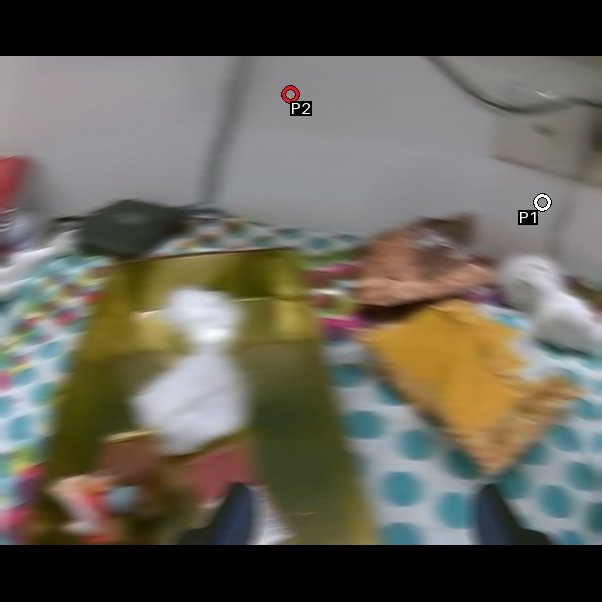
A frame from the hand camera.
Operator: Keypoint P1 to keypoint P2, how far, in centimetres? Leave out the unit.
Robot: 29.2
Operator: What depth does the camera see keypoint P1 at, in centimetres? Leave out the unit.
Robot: 41.5
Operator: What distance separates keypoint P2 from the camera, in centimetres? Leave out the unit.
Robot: 42.0
